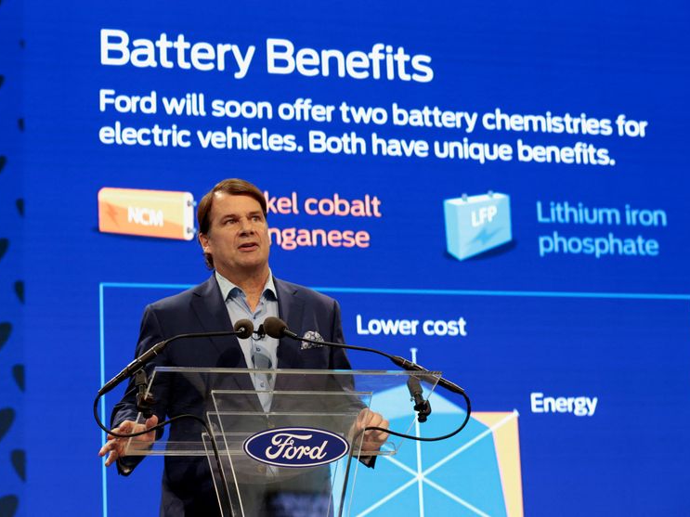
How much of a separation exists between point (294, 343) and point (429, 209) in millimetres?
2584

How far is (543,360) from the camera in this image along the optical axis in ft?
23.7

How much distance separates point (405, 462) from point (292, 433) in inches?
121

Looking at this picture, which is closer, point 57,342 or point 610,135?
point 57,342

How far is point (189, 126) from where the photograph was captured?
691cm

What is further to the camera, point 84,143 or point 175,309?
point 84,143

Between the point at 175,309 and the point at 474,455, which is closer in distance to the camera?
the point at 175,309

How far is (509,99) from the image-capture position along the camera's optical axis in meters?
7.62

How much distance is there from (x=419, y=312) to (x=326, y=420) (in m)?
3.38

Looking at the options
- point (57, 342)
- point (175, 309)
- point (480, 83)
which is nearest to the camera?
point (175, 309)

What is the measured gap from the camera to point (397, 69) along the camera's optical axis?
7.41 meters

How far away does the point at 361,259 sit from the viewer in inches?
278

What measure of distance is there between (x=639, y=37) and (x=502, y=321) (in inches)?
60.6

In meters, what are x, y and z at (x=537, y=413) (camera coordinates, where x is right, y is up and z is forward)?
(0.70, -0.56, 7.09)

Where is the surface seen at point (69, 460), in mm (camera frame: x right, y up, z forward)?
(-877, -644, 6209)

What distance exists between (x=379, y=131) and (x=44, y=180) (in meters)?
1.37

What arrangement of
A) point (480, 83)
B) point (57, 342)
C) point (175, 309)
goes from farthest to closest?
1. point (480, 83)
2. point (57, 342)
3. point (175, 309)

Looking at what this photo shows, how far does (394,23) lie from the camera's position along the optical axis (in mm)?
7510

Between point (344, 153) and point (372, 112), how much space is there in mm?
220

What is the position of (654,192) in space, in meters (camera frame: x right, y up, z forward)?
(1.22, 0.26, 7.73)

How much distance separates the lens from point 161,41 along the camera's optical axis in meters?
6.99

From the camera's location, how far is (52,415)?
6257 millimetres

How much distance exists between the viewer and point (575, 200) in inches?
296
